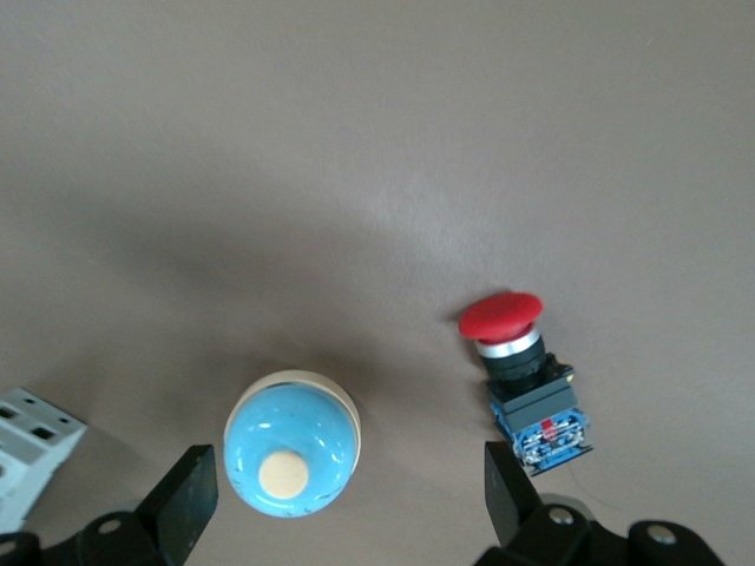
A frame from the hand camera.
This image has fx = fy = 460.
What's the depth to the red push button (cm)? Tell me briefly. Depth: 19.7 cm.
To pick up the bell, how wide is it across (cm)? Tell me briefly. 6.0 cm or so.
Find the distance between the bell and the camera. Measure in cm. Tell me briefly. Close to 18.7 cm.
